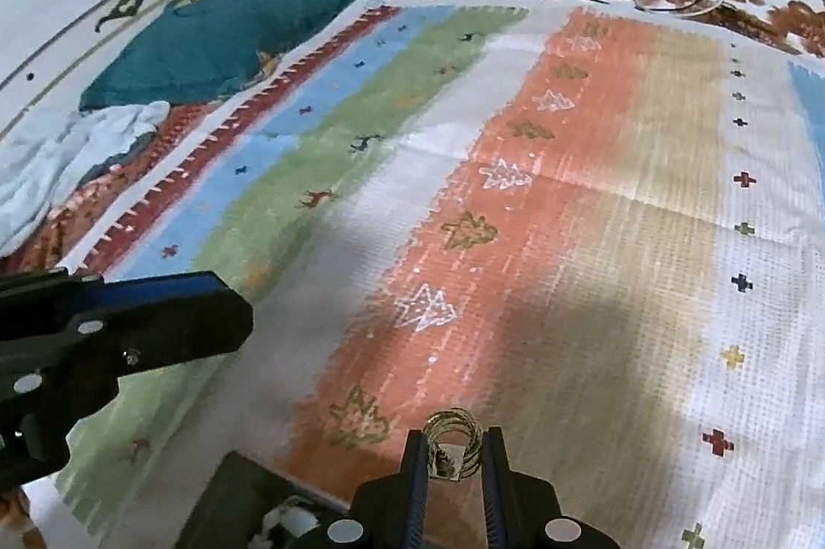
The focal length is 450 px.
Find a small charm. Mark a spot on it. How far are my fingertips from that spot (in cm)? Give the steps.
Where the fingertips would meet: at (464, 463), depth: about 12.9 cm
Small charm: at (454, 436), depth: about 12.5 cm
Ahead = object depth - fingertip depth = 12.5 - 12.9 = -0.4 cm
Right of the fingertips: about -0.3 cm
Down from the fingertips: about -0.9 cm
Total distance = sqrt(ahead^2 + right^2 + down^2) = sqrt((-0.4)^2 + (-0.3)^2 + (-0.9)^2) = 1.0 cm
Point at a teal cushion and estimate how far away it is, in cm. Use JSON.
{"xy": [240, 12], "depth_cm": 52.8}
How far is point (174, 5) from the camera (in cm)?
57.0
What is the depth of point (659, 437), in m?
0.220
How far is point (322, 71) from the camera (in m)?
0.515
